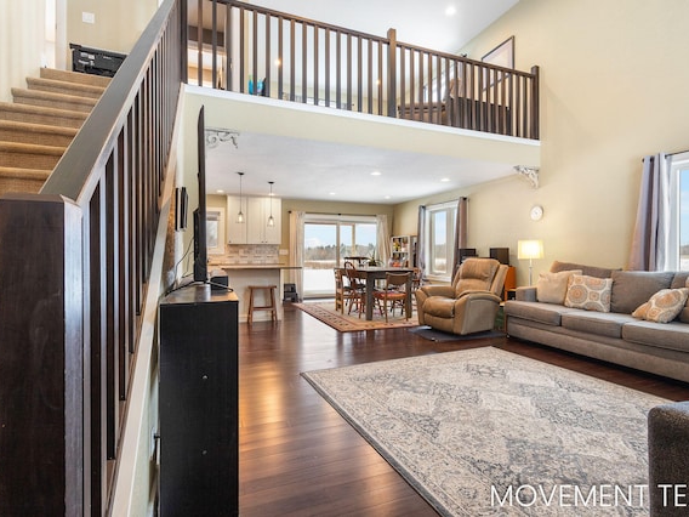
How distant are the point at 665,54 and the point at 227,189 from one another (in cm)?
709

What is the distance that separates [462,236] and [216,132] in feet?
16.3

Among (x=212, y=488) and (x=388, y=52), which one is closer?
(x=212, y=488)

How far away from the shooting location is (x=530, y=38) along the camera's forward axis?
18.9 feet

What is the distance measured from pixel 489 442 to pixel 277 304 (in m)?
4.45

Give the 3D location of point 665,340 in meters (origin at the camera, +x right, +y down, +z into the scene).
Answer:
(2.80, 0.71, 3.08)

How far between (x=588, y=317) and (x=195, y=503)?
394 centimetres

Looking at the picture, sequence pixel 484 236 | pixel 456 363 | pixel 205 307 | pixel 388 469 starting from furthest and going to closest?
pixel 484 236 → pixel 456 363 → pixel 388 469 → pixel 205 307

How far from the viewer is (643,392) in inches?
114

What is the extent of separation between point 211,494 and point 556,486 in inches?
63.4

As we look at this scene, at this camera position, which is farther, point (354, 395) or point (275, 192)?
point (275, 192)

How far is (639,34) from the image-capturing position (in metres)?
4.22

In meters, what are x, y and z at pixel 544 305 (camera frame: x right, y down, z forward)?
(2.52, 0.59, 4.49)

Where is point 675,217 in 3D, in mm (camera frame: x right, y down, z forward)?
(3737, -460, 3988)

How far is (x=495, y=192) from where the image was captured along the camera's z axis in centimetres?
645

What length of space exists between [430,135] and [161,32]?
12.1 ft

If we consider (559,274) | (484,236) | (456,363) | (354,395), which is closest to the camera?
(354,395)

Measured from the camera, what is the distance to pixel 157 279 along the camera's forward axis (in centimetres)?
149

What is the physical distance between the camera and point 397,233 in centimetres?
978

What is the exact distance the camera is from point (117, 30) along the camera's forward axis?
4.44 meters

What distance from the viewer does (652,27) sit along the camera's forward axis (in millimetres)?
4094

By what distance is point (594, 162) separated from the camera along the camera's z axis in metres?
4.76

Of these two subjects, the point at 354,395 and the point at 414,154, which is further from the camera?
the point at 414,154
